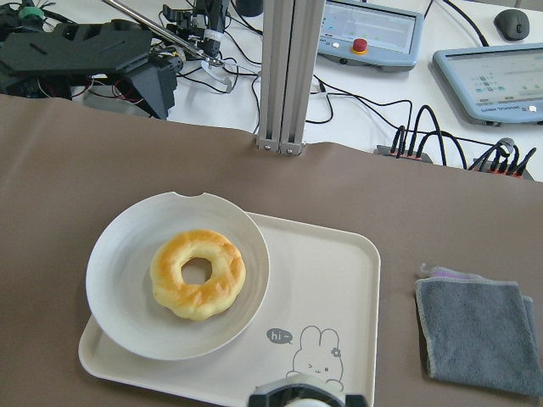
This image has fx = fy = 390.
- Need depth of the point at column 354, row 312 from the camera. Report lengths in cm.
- The depth is 44.7 cm.
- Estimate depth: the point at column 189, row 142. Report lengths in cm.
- About 57.7 cm from the camera.
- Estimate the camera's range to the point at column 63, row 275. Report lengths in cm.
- About 45.8 cm.
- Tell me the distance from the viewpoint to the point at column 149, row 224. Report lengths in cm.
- The camera is 47.8 cm from the point at column 149, row 224.
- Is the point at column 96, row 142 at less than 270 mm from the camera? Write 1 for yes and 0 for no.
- 0
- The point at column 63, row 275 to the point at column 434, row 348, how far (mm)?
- About 426 mm apart.
